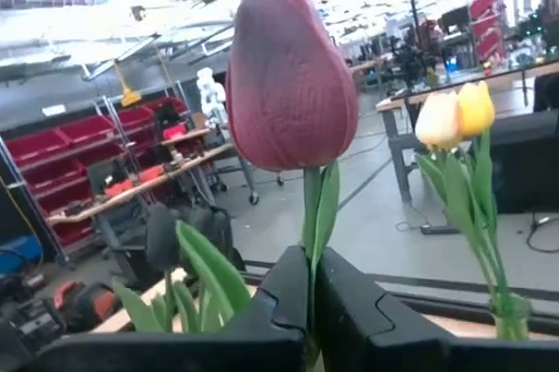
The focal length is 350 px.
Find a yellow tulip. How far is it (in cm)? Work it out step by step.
Location: (477, 109)
Endpoints: (475, 85), (477, 134)
Apparent size = √((477 − 475)² + (134 − 85)²) = 49 px
Real size ≈ 4.3 cm
Distance = focal length × real size ÷ apparent size = 350 × 4.3 ÷ 49 = 30.7 cm
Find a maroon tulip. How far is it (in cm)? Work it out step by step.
Location: (290, 85)
Endpoints: (226, 85), (354, 85)
Apparent size = 354 − 226 = 128 px
Real size ≈ 3.1 cm
Distance = focal length × real size ÷ apparent size = 350 × 3.1 ÷ 128 = 8.5 cm
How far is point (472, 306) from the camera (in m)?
0.491
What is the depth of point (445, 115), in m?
0.315
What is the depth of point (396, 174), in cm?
290.2
